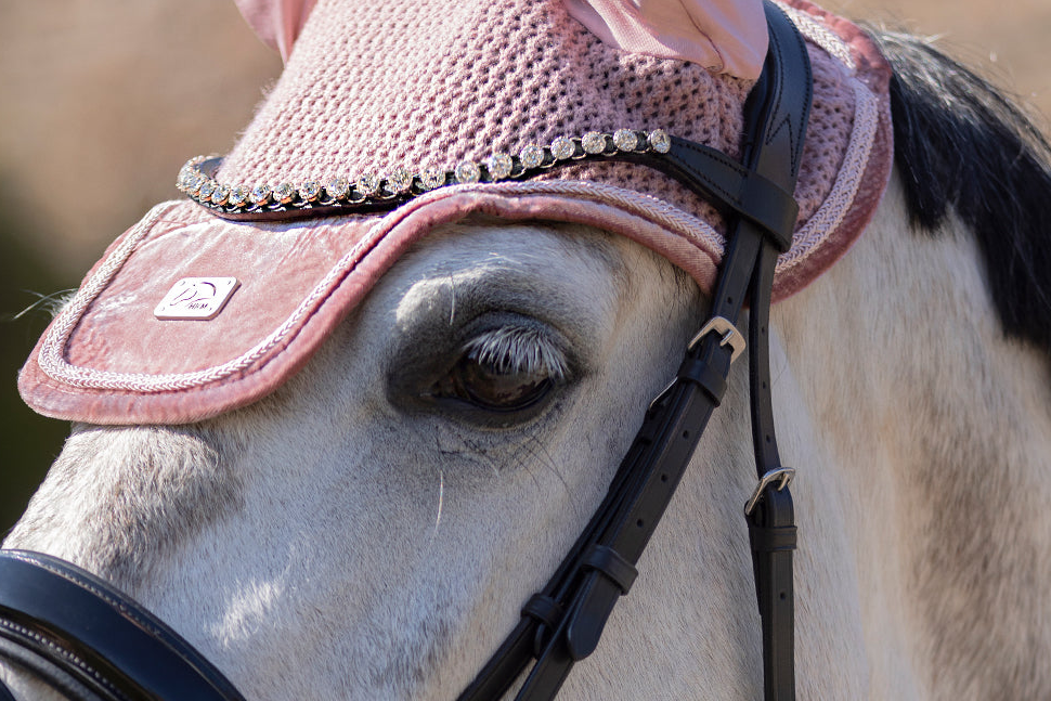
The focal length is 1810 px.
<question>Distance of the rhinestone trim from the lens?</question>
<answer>I'd estimate 58.9 centimeters.</answer>
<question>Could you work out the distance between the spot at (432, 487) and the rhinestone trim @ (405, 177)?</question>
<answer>Estimated: 9.9 centimeters.</answer>
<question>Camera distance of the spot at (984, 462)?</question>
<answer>Around 69.1 centimeters.</answer>
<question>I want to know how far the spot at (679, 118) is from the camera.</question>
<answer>Roughly 61.4 centimeters.</answer>
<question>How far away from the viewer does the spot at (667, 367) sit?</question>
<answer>The spot at (667, 367) sits about 60.2 centimeters away.</answer>
